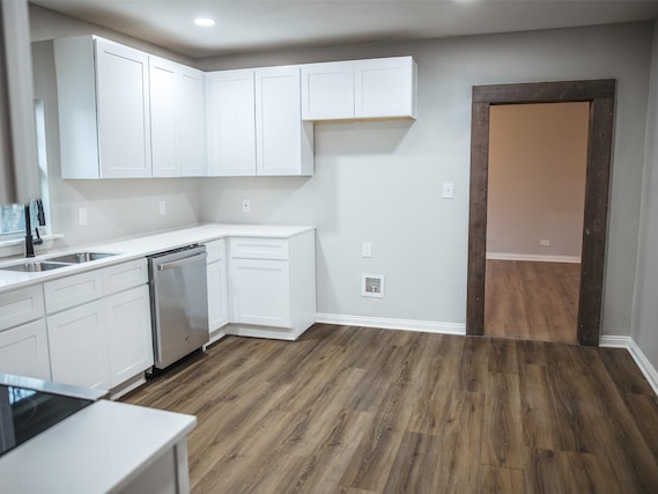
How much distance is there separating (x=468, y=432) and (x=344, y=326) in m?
1.99

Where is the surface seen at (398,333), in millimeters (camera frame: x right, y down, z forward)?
(581, 726, 4529)

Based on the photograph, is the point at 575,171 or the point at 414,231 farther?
the point at 575,171

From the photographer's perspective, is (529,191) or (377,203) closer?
(377,203)

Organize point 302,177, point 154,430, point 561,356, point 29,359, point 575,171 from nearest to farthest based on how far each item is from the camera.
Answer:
1. point 154,430
2. point 29,359
3. point 561,356
4. point 302,177
5. point 575,171

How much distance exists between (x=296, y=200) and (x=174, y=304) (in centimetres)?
161

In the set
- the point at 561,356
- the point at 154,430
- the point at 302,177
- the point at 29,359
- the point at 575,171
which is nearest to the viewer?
the point at 154,430

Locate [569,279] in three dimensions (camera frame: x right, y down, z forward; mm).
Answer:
(2894, 389, 6517)

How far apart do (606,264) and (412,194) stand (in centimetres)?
156

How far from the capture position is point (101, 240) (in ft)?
12.7

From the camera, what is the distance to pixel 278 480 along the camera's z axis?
241 cm

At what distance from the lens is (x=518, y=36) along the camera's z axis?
4079 millimetres

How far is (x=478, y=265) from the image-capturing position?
4.32m

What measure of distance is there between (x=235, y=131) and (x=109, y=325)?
80.5 inches

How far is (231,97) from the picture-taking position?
176 inches

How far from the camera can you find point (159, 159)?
3945 millimetres

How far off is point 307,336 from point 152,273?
1.52 meters

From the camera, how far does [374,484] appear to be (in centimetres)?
238

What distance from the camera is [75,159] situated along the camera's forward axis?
3.45 meters

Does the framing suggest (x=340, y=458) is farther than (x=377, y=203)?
No

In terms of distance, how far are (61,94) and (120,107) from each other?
36 centimetres

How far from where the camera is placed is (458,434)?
111 inches

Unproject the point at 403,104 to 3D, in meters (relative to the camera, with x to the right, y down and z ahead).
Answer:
(0.56, -1.07, 4.08)
